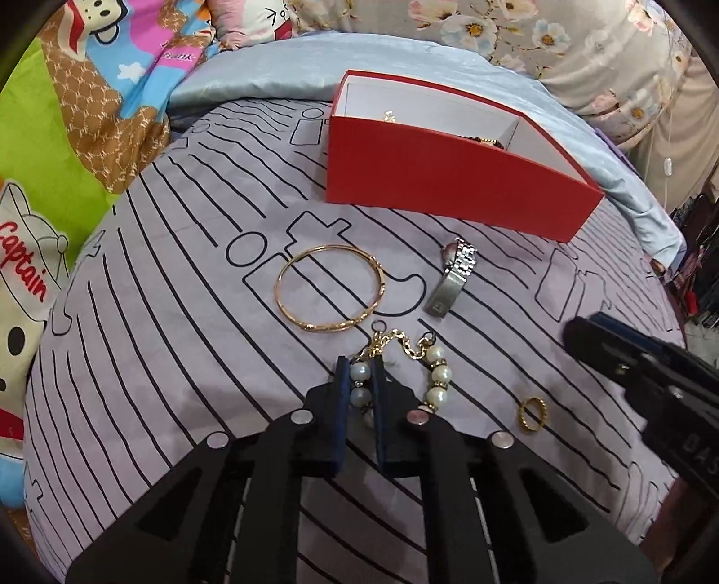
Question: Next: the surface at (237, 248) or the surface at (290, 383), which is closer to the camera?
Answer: the surface at (290, 383)

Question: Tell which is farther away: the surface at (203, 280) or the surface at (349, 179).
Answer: the surface at (349, 179)

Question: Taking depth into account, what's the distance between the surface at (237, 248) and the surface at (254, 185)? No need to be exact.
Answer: about 6 cm

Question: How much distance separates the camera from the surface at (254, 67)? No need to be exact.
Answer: about 33 cm

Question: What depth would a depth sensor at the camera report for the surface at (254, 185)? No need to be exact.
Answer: about 19 cm

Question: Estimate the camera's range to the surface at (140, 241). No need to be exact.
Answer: about 15 cm

